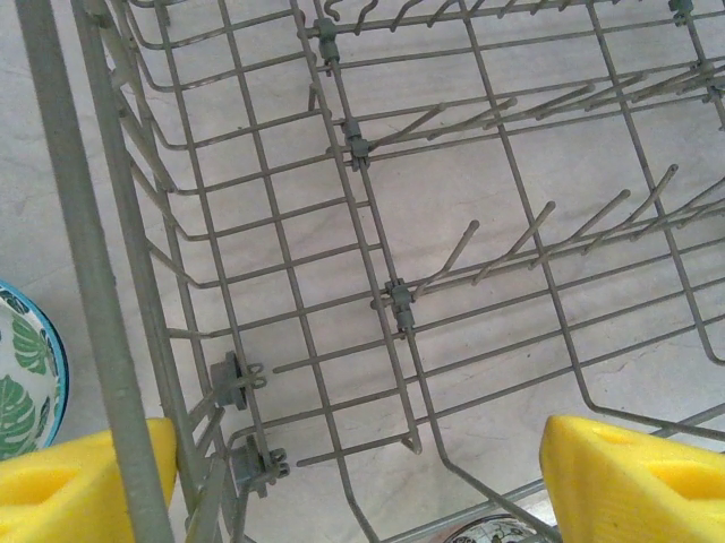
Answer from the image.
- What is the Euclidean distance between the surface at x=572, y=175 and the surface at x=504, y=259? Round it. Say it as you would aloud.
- ten centimetres
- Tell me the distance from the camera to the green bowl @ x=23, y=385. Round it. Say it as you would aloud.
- twenty-four centimetres
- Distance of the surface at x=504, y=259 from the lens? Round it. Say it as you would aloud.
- thirty-three centimetres
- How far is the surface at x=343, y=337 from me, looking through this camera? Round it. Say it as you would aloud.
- thirty centimetres
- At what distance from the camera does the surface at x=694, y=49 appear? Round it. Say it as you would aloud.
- forty-one centimetres
